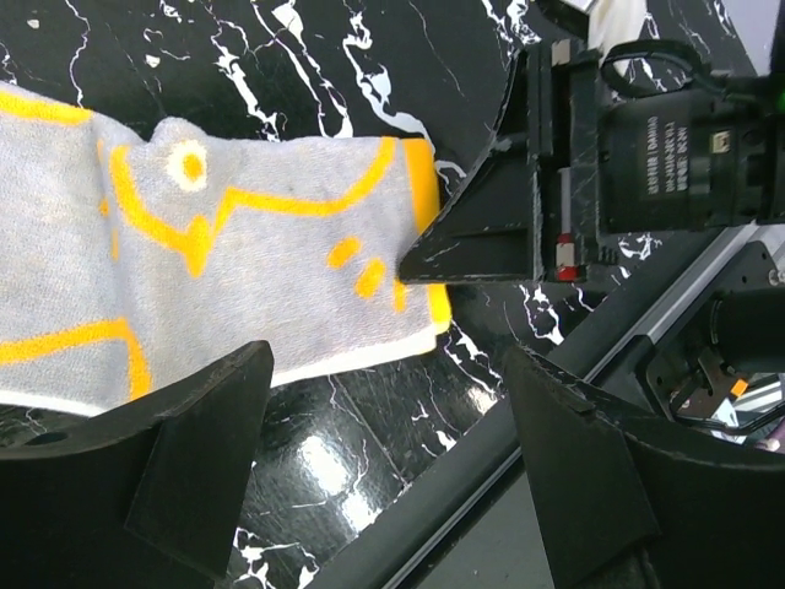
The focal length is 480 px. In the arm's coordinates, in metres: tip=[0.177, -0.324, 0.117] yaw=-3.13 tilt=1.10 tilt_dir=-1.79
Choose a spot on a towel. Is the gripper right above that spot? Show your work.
Towel: at (180, 246)
Where the gripper would land: (306, 370)
Offset right in the picture ~ -0.062 m
Offset up in the picture ~ 0.055 m
Picture right, in the arm's axes = (cos(yaw), sin(yaw)) = (cos(-3.13), sin(-3.13)) = (-1.000, -0.012)
Picture up, in the arm's axes = (-sin(yaw), cos(yaw)) = (0.012, -1.000)
Move = offset right * picture right + offset up * picture up = -0.062 * (-1.000, -0.012) + 0.055 * (0.012, -1.000) = (0.063, -0.054) m
New position = tip + move = (0.177, -0.324) + (0.063, -0.054) = (0.240, -0.378) m
Length of the move = sqrt(0.063**2 + (-0.054)**2) = 0.083 m
Lined up (within 0.02 m)? 0.083 >= 0.02, so no
